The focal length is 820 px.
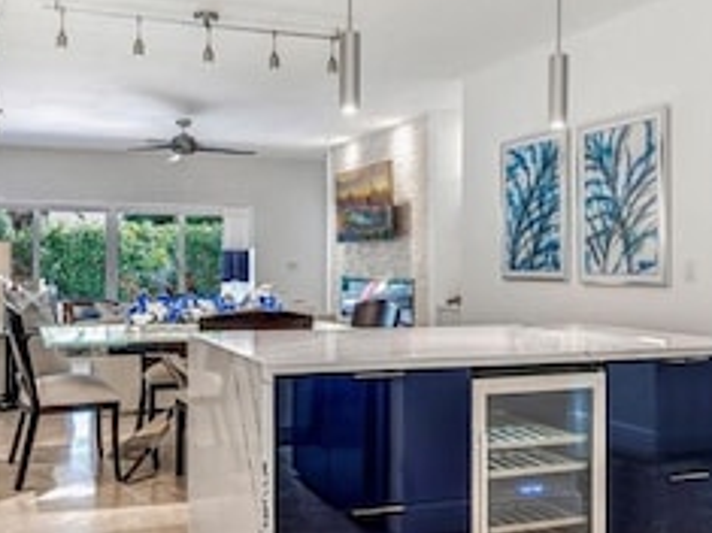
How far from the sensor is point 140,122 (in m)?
7.83

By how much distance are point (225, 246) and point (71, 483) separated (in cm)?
670

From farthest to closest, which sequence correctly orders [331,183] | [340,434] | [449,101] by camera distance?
1. [331,183]
2. [449,101]
3. [340,434]

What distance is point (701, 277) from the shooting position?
4.13 metres

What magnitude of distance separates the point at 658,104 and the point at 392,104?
3.00 metres

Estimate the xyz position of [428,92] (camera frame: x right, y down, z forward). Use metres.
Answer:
(0.55, -1.39, 6.63)

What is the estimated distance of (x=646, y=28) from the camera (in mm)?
4491

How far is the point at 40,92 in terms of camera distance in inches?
249

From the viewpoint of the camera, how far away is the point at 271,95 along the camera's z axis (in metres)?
6.58

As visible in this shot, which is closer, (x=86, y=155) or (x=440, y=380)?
(x=440, y=380)

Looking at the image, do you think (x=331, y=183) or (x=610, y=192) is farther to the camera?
(x=331, y=183)

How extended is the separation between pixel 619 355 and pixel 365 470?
89cm

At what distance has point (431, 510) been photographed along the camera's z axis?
2.32 metres

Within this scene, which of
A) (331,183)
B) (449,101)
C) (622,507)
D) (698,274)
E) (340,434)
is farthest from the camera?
(331,183)

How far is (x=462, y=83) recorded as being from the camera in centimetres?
621

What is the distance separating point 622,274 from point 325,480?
9.33 ft

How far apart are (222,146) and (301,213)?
1.99 metres

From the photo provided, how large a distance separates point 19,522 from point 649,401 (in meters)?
2.62

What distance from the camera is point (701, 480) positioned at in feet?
9.03

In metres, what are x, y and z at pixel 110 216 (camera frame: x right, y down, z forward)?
(-3.14, -0.63, 10.05)

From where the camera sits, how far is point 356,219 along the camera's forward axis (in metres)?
8.75

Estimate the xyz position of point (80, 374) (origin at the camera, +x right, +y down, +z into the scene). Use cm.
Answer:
(-168, 65, 479)

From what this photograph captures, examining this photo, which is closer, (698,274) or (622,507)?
(622,507)
